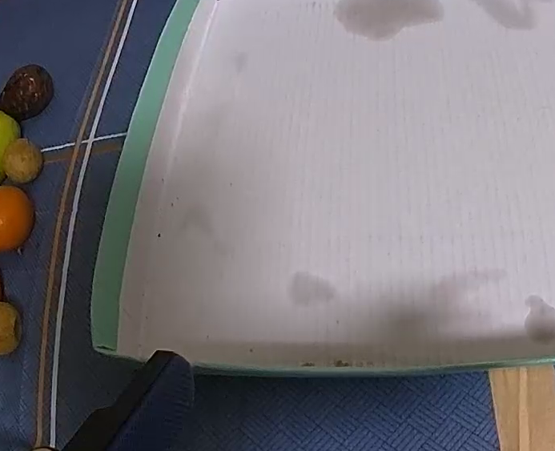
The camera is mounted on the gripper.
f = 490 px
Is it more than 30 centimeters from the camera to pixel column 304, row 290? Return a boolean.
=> False
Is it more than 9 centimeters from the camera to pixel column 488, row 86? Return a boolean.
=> True
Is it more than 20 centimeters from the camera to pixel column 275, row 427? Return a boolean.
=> False
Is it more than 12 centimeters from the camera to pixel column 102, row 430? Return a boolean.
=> False
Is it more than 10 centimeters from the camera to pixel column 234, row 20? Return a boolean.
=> True
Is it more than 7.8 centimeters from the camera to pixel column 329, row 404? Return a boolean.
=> True
